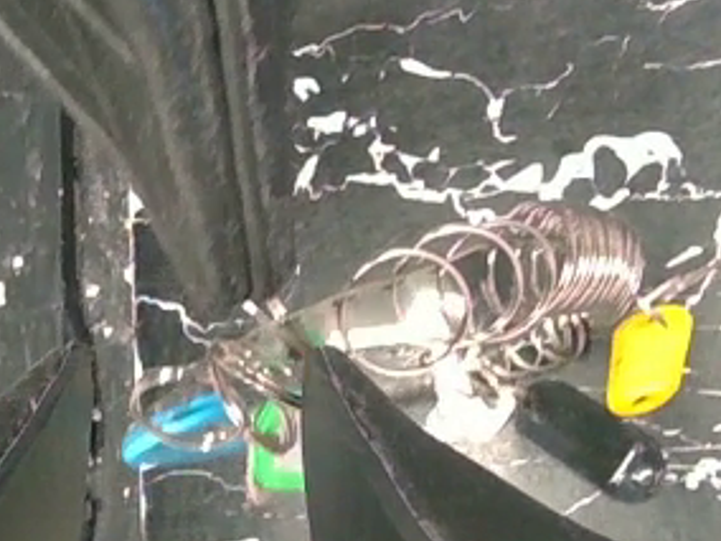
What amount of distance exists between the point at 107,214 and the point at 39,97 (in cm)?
6.5

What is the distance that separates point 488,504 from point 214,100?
6.4cm

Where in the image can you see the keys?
(186, 433)

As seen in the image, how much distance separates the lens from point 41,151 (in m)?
0.42

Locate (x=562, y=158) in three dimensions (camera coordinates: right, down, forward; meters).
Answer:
(0.065, -0.037, 0.341)

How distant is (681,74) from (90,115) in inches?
9.26

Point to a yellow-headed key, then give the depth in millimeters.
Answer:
(648, 356), 310 millimeters

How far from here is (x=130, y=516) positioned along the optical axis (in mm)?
381

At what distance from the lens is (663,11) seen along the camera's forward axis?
1.104ft

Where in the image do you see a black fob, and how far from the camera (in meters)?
(572, 433), 0.330 meters

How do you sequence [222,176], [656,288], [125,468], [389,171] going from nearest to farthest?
[222,176], [656,288], [389,171], [125,468]

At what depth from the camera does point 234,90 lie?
128 mm

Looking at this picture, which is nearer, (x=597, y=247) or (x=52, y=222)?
(x=597, y=247)

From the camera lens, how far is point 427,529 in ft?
0.27

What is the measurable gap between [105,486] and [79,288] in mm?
84

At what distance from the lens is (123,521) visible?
38.2 cm

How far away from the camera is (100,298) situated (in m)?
0.41

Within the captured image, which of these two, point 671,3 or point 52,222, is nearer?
point 671,3

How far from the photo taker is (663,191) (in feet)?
1.08

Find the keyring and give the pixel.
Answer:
[250, 339]

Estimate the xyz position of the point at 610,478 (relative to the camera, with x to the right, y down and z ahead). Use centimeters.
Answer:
(7.6, 6.4, 32.4)
